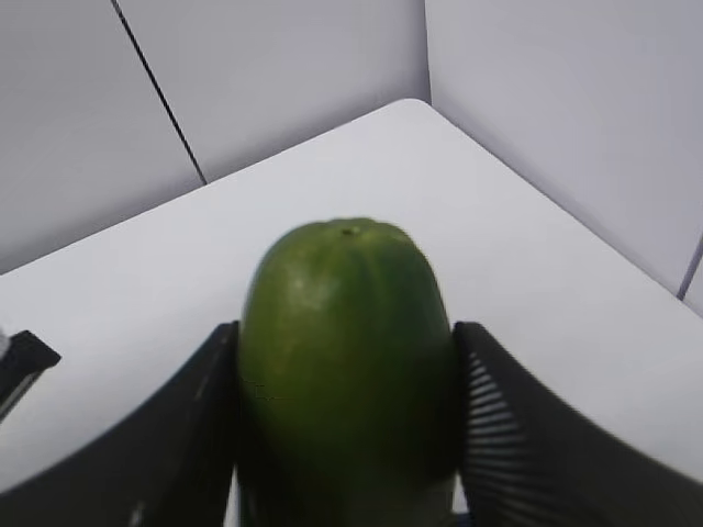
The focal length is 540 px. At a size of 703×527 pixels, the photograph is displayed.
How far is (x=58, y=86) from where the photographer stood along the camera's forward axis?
1.804 feet

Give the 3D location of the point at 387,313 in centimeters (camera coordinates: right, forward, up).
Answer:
(0.6, 9.8, -1.3)

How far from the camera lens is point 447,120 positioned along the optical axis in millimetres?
708

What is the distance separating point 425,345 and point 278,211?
0.55 metres

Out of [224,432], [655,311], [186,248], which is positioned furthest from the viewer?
[186,248]

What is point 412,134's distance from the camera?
0.70m

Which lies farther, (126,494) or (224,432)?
(224,432)

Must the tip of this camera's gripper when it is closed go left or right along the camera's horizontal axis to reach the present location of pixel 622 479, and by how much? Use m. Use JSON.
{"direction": "right", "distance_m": 0.033}

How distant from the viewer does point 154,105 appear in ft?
1.98

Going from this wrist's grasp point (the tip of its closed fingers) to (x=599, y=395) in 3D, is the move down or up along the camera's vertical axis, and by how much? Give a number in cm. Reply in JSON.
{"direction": "down", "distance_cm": 9.0}

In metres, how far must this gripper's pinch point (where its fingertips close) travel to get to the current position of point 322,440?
0.03

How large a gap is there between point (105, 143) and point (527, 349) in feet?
1.62

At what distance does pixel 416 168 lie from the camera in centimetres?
64.8

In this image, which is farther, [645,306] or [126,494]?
[645,306]

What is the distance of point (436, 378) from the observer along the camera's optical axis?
0.340 feet

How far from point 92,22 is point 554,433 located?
0.58m

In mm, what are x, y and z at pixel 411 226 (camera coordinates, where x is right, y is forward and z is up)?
(62, 580, 18)

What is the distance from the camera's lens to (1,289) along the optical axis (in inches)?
24.61

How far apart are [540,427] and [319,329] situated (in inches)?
1.53

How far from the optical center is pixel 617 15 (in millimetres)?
380

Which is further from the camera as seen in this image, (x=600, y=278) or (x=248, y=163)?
(x=248, y=163)

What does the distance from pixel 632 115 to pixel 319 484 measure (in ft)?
1.28

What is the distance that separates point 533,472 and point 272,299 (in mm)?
52

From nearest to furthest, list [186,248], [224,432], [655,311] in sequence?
[224,432] → [655,311] → [186,248]

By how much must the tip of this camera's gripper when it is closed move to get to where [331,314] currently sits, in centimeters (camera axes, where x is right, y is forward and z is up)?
(-0.3, -2.6, 1.3)

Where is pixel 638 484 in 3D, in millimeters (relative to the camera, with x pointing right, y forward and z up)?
(33, 62, -28)

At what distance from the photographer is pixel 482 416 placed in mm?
92
